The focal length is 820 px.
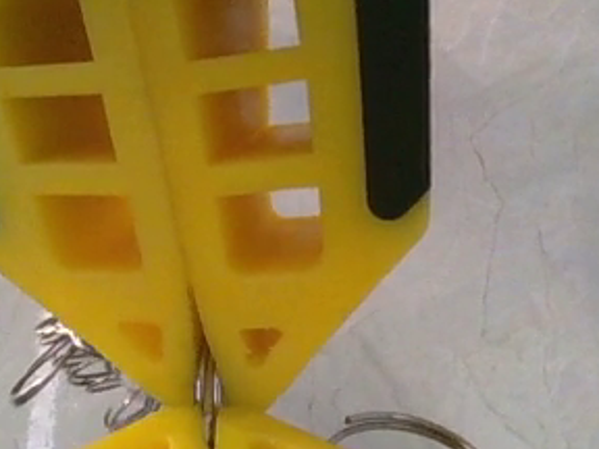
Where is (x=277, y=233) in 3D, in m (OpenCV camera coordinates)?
(-0.003, 0.001, 0.089)

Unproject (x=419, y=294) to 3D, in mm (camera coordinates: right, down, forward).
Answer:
(48, 28, 345)

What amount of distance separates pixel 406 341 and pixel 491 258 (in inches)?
1.99

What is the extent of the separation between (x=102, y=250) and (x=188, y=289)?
1.0 centimetres

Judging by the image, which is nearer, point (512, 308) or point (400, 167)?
point (400, 167)

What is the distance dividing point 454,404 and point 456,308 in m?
0.04

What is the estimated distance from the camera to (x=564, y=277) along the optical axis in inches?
13.60

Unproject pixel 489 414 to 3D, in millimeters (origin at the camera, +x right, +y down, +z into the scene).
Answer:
(70, 71, 324)

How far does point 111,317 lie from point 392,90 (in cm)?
4.0

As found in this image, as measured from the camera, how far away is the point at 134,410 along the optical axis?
0.33 meters

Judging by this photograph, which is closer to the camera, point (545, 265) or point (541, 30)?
point (545, 265)

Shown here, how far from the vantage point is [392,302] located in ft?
1.13

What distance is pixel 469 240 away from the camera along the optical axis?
1.163 ft

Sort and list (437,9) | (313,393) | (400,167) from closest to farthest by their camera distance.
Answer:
1. (400,167)
2. (313,393)
3. (437,9)

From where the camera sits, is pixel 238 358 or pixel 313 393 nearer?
pixel 238 358

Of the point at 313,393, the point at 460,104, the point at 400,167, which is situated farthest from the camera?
the point at 460,104

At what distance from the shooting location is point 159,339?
0.298 ft

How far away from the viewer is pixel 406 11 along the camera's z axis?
0.223ft

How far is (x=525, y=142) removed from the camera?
372 mm

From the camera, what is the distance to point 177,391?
0.312 feet

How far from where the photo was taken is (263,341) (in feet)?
0.30
